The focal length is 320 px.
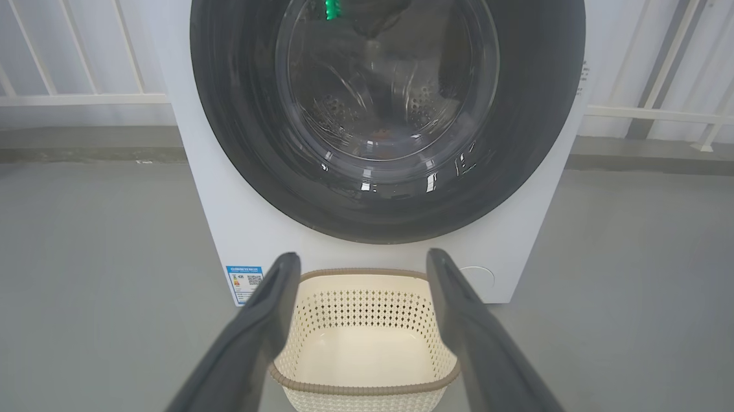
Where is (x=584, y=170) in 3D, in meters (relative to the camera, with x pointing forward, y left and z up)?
(1.310, -0.925, 0.150)

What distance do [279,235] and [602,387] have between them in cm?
61.4

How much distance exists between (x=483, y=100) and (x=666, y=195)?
1174 millimetres

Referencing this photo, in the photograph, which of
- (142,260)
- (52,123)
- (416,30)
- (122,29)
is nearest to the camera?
(416,30)

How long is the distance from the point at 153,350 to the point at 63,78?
110.4 cm

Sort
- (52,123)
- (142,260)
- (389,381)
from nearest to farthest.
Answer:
(389,381) < (142,260) < (52,123)

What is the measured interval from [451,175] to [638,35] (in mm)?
1338

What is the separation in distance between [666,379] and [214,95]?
0.864m

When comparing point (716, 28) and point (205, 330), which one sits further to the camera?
point (716, 28)

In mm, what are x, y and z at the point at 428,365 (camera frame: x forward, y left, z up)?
(558, -110, -282)

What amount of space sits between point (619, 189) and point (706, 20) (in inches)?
29.31

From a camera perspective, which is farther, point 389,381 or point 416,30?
point 389,381

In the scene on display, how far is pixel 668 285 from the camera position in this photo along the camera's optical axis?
2.401 feet

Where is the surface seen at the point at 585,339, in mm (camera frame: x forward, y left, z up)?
(606, -430, -263)

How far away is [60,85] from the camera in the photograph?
3.584 ft

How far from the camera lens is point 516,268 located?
609mm

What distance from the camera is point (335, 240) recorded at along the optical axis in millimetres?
563

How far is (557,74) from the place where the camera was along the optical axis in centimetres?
38.4

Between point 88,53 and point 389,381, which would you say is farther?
point 88,53

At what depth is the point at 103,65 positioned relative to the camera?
1055 mm

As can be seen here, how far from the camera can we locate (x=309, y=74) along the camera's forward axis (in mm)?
449

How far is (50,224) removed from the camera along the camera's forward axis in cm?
86.9

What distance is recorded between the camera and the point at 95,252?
30.87 inches
